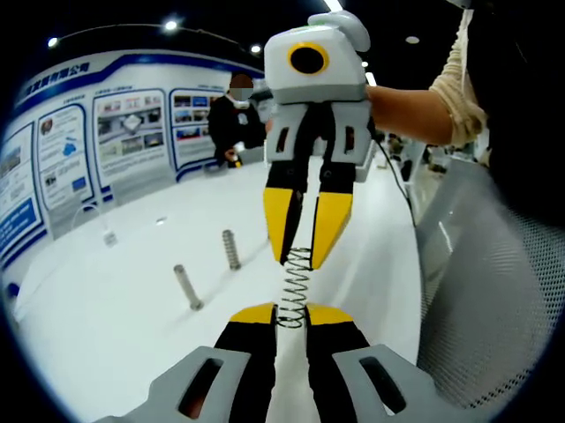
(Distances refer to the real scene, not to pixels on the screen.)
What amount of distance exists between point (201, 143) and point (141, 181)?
1675 millimetres

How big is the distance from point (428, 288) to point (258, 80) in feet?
10.44

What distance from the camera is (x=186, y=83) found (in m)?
1.76

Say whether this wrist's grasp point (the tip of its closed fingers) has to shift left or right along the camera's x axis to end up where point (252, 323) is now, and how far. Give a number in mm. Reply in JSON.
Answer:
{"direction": "left", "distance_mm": 19}

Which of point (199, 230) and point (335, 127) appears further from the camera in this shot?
point (199, 230)

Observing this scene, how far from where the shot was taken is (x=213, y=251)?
295 millimetres

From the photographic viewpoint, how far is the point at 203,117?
2.18 meters

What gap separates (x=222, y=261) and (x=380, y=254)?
0.781 ft

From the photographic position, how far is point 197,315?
0.17 meters

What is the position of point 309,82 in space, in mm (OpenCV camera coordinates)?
(17, -97, 110)

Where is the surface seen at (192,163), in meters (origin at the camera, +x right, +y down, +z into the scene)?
(-1.251, -0.713, 2.233)

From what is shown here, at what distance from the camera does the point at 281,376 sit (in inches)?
4.32

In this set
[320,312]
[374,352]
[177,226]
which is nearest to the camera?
[374,352]

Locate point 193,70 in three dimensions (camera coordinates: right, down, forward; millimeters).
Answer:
(-1268, -2018, 1751)

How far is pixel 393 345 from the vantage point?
0.389ft

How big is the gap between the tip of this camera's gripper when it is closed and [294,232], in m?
0.05

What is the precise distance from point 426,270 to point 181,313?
0.35 m

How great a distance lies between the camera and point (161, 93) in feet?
5.00

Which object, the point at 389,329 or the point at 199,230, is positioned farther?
the point at 199,230

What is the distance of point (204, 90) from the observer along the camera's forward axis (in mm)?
2034

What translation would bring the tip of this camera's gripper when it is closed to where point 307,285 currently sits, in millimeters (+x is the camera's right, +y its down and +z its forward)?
(23, 24, 98)

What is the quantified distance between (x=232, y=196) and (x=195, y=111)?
224.3cm

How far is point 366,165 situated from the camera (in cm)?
11.0

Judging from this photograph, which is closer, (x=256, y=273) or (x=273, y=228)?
(x=273, y=228)

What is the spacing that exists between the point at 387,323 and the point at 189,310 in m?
0.22

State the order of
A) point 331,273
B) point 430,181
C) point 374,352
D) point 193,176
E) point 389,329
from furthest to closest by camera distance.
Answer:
1. point 430,181
2. point 193,176
3. point 331,273
4. point 389,329
5. point 374,352

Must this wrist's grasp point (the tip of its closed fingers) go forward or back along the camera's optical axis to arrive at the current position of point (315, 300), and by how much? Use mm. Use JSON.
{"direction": "forward", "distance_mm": 74}
